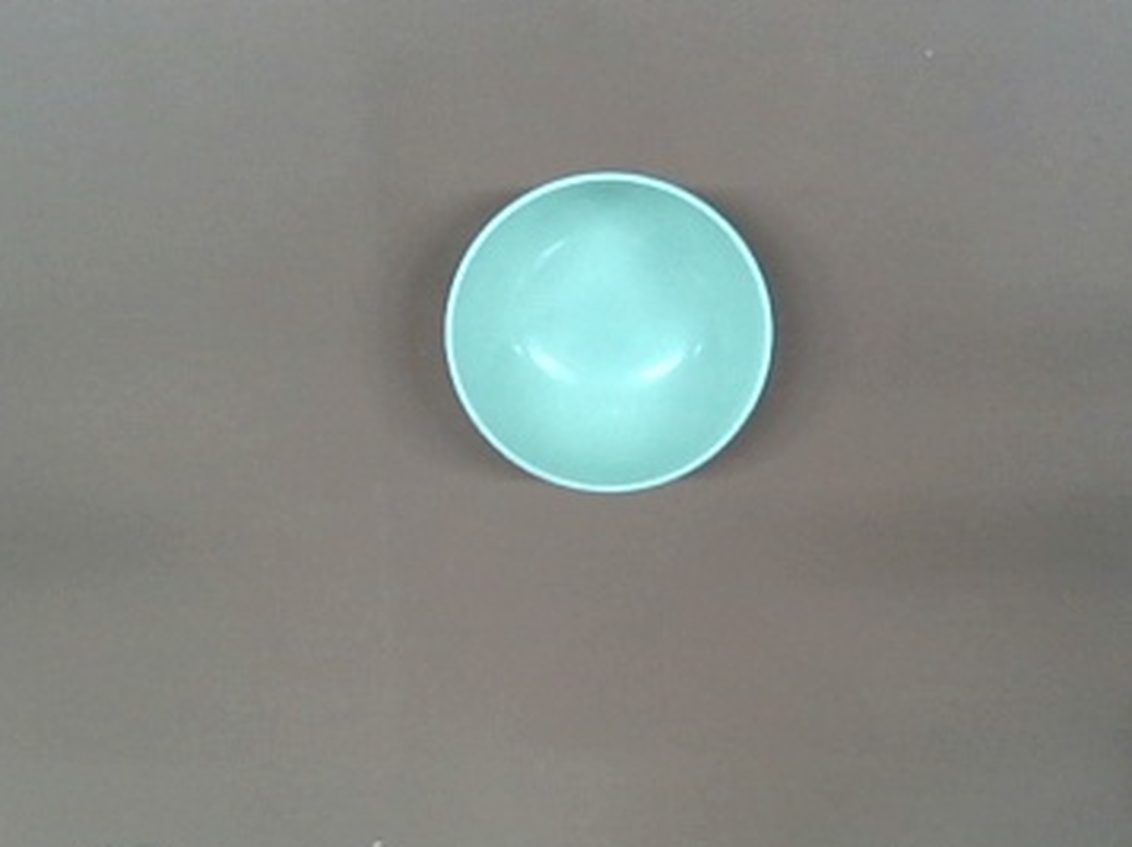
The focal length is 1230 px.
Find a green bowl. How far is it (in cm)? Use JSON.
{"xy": [610, 321], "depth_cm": 56.3}
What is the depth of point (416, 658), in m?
0.617
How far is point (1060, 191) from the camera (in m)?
0.545
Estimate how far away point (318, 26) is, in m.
0.525
